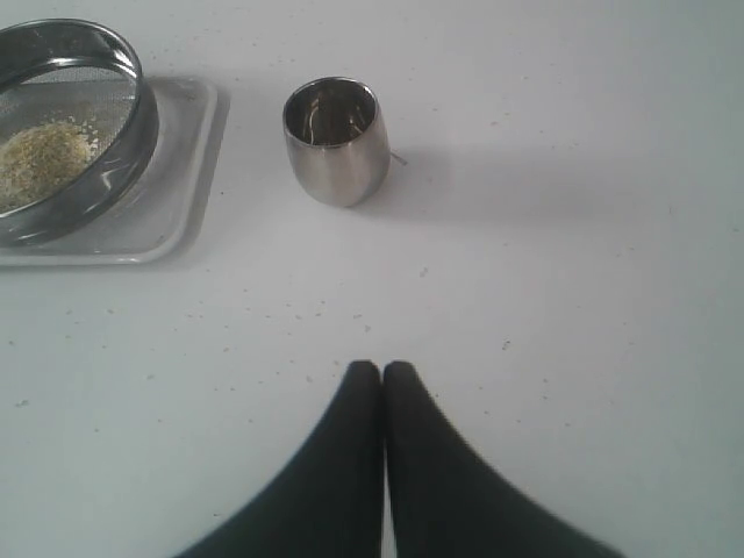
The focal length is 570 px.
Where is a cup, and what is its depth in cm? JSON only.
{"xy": [334, 127], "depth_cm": 44.1}
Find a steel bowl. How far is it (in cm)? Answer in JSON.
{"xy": [42, 47], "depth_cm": 52.9}
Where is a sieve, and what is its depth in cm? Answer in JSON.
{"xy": [71, 74], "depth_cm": 55.6}
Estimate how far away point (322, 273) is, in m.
0.42
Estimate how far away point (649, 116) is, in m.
0.48
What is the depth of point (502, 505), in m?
0.07
